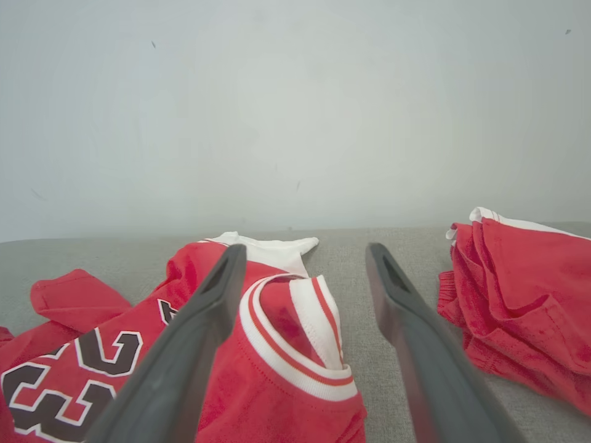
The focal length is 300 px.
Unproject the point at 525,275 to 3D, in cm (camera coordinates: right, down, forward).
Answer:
(15.8, 3.7, 19.5)

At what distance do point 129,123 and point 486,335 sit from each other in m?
0.548

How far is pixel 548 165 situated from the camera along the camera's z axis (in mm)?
404

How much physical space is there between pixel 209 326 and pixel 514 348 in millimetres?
173

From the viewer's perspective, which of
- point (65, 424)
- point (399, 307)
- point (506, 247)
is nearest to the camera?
point (399, 307)

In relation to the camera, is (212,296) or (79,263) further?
(79,263)

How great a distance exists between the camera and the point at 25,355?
0.218m

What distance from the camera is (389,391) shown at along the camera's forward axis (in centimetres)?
19.1

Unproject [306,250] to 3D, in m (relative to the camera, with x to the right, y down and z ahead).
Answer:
(0.013, 0.031, 0.331)

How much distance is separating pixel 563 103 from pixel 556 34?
0.288ft

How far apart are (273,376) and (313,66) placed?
0.383m

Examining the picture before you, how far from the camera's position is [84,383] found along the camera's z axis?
20.6cm

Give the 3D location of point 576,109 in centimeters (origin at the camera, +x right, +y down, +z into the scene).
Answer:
(37.0, -14.9, 36.1)

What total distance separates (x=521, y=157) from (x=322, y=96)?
29.9 cm

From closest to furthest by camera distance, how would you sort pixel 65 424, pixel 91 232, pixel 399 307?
pixel 399 307 < pixel 65 424 < pixel 91 232

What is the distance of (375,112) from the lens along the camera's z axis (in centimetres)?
41.6

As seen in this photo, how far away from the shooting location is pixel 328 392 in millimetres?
150

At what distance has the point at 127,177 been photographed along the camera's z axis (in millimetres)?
550

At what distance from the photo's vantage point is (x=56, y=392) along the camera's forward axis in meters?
0.196

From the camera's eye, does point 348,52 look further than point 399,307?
Yes

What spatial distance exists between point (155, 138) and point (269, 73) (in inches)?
8.69

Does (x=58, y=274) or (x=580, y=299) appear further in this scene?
(x=58, y=274)

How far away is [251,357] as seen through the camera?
154mm
